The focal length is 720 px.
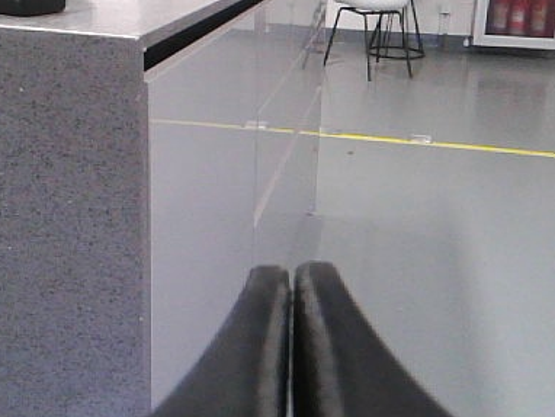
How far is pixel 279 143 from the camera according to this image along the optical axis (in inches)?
64.17

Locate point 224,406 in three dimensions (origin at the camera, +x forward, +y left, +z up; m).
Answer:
(0.079, 0.006, -0.021)

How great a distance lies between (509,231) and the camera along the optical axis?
8.737ft

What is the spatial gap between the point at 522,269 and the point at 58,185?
195.7 centimetres

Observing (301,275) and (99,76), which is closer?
(301,275)

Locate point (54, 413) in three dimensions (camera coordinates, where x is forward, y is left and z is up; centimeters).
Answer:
(85.0, 25.0, -22.8)

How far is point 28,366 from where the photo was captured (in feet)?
2.73

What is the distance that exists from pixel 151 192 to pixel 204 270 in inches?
11.18

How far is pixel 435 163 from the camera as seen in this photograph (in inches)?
131.40

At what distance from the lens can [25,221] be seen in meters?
0.76

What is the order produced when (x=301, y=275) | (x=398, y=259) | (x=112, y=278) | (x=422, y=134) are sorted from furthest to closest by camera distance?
(x=422, y=134) → (x=398, y=259) → (x=112, y=278) → (x=301, y=275)

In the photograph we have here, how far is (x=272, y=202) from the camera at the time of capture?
5.337 ft

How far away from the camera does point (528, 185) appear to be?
311.6cm

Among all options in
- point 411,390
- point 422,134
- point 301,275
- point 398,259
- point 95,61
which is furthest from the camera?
point 422,134

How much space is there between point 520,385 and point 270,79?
3.308 ft

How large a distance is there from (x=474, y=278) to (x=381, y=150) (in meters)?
1.26

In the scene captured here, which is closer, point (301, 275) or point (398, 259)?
point (301, 275)

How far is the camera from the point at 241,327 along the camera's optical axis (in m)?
0.10

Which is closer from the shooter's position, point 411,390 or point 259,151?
point 411,390

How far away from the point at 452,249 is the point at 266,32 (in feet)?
4.66

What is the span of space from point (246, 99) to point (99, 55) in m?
0.53

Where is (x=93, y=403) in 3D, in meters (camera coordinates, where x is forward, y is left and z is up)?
(0.839, 0.204, -0.215)

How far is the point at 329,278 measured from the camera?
0.11 metres
